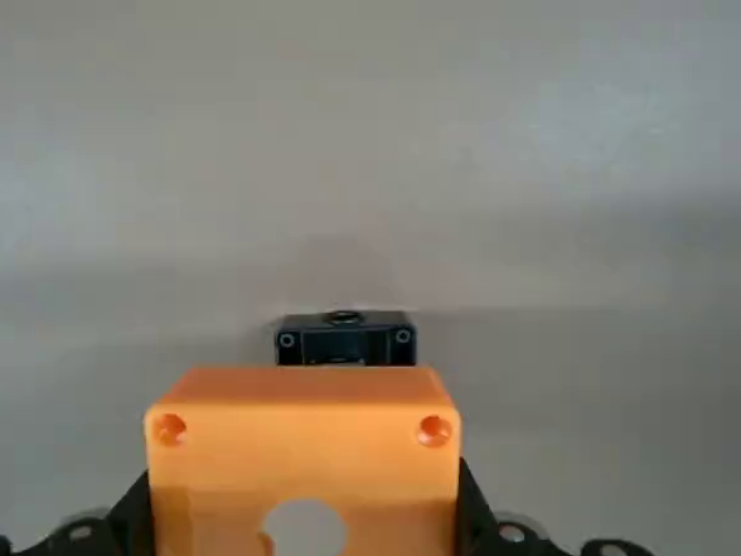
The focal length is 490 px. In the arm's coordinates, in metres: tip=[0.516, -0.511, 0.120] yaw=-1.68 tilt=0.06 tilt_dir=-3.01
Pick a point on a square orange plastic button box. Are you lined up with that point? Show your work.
Square orange plastic button box: at (303, 477)
Spot straight below the gripper: (325, 359)
Gap right in the picture ≈ 0.000 m
Gap up in the picture ≈ 0.017 m, after correcting for the viewing angle (in raw pixels, the point is below the landing spot)
Picture right, in the arm's axes = (cos(yaw), sin(yaw)) = (cos(-1.68), sin(-1.68)) = (-0.109, -0.994)
Picture up, in the arm's axes = (-sin(yaw), cos(yaw)) = (0.994, -0.109)
Move = gap right * picture right + gap up * picture up = 0.000 * (-0.109, -0.994) + 0.017 * (0.994, -0.109) = (0.017, -0.002) m
New position = tip + move = (0.516, -0.511) + (0.017, -0.002) = (0.533, -0.513) m
Length of the move = sqrt(0.017^2 + (-0.002)^2) = 0.017 m
Lined up (within 0.02 m)? 0.017 < 0.02, so yes
